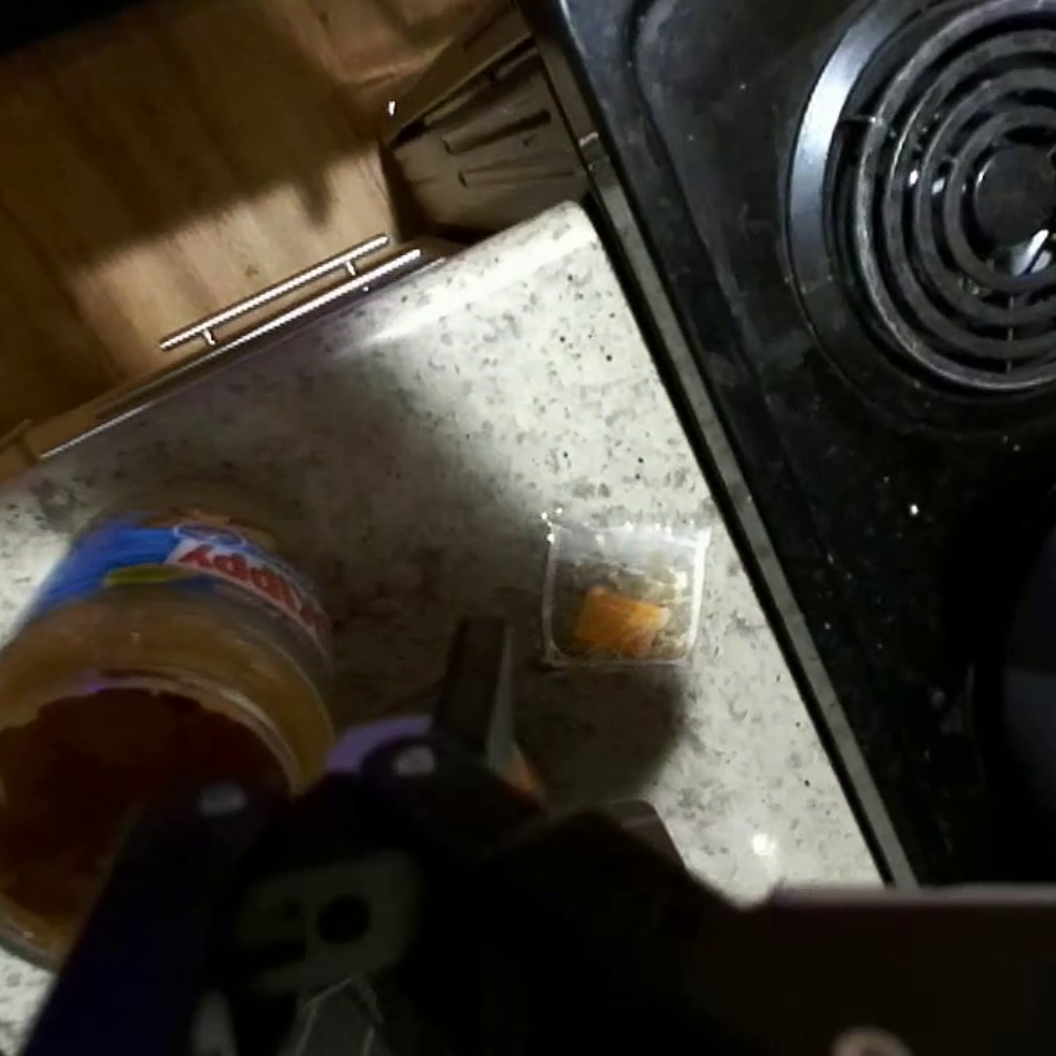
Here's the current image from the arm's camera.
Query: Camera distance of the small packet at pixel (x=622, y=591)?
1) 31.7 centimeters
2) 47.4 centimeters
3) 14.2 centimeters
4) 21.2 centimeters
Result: 2
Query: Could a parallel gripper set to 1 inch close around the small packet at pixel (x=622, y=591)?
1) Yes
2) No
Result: 2
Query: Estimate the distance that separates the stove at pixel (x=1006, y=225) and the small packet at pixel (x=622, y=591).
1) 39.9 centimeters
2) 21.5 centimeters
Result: 2
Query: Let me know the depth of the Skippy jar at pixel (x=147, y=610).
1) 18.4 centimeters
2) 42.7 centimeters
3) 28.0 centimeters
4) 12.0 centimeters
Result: 3
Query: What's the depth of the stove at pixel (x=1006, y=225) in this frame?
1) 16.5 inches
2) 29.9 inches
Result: 1
